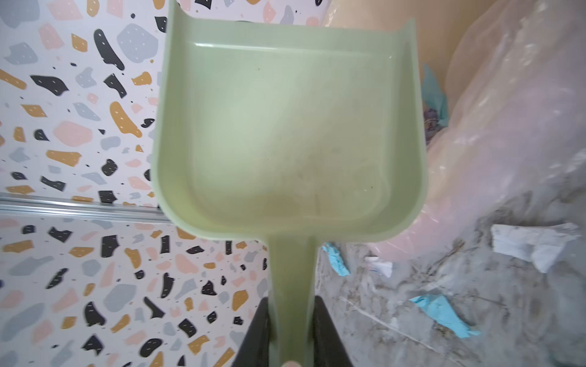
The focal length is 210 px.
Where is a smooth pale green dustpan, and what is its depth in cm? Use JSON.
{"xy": [285, 127], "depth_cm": 11.2}
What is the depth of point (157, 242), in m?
0.588
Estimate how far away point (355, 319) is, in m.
0.460
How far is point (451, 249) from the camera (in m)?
0.332
